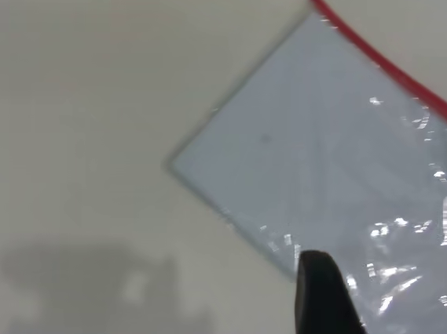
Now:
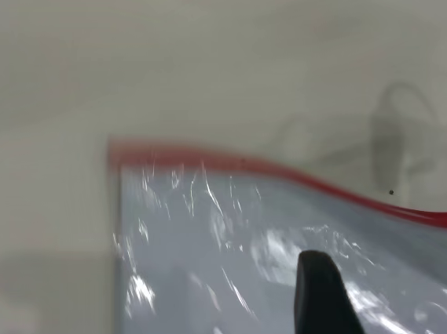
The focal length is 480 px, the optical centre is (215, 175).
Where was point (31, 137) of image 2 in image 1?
[177, 101]
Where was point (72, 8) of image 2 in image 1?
[232, 3]
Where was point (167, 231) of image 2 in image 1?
[268, 206]
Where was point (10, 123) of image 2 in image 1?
[164, 85]
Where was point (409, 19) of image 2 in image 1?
out of view
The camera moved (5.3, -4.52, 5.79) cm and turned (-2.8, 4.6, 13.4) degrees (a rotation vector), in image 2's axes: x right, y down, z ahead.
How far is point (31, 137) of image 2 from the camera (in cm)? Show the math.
Match in image 1: (177, 101)
Lens distortion: small
Corrected for the turn = (177, 101) rotated by (2.8, -4.6, -13.4) degrees = (118, 92)
Disparity in x = 118 − 31 = 87 px
Pixels from centre = 118 − 215 = -97 px
Depth = (focal length × move right − pixels from centre × move ahead) / disparity = (480 × 5.3 − (-97) × 5.79) / 87 = (2544 − (-561.63)) / 87 = 3105.63 / 87 = 35.7 cm
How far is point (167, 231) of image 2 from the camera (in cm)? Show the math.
Match in image 1: (268, 206)
Lens distortion: small
Corrected for the turn = (268, 206) rotated by (2.8, -4.6, -13.4) degrees = (233, 174)
Disparity in x = 233 − 167 = 66 px
Pixels from centre = 233 − 215 = 18 px
Depth = (focal length × move right − pixels from centre × move ahead) / disparity = (480 × 5.3 − 18 × 5.79) / 66 = (2544 − 104.22) / 66 = 2439.78 / 66 = 37.0 cm
